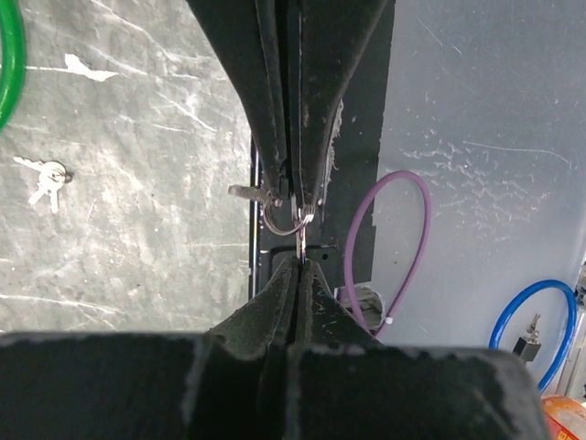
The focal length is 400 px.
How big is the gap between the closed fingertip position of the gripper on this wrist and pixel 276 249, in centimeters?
23.9

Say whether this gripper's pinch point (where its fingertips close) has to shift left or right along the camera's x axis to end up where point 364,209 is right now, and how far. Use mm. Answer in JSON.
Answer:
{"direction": "right", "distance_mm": 69}

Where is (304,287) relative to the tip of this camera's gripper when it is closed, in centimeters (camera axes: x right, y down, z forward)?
(-0.1, 0.1, -3.6)

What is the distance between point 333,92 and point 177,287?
1.060 ft

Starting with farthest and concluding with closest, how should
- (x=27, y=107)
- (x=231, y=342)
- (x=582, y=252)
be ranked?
(x=582, y=252)
(x=27, y=107)
(x=231, y=342)

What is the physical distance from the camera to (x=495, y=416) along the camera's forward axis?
0.030 m

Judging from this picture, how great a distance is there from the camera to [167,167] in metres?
0.333

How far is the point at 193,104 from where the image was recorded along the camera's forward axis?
32.5cm

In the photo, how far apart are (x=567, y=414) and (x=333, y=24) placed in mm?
762

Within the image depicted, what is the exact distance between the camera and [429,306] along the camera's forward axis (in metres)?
0.480

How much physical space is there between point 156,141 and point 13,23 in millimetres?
112

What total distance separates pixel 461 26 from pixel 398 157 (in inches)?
5.52

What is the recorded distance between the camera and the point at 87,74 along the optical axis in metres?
0.295

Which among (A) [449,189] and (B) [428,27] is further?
(A) [449,189]

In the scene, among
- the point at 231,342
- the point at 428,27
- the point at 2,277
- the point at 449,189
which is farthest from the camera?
the point at 449,189

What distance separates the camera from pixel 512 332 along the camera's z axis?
1.818 ft

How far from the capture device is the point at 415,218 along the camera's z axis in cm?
43.1

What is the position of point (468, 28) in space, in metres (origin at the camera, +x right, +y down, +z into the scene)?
(0.174, -0.189, 0.379)

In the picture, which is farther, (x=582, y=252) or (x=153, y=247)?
(x=582, y=252)

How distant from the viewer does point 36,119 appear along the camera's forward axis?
29.4 cm

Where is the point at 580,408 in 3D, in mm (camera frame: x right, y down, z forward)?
(469, 308, 606)

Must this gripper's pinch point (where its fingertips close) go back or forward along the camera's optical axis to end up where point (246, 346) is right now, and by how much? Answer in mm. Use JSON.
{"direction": "back", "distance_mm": 76}

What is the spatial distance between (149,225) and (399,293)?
281 mm

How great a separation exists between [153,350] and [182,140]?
12.39 inches

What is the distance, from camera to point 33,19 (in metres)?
0.276

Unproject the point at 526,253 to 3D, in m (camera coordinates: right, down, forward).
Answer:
(0.318, 0.045, 0.515)
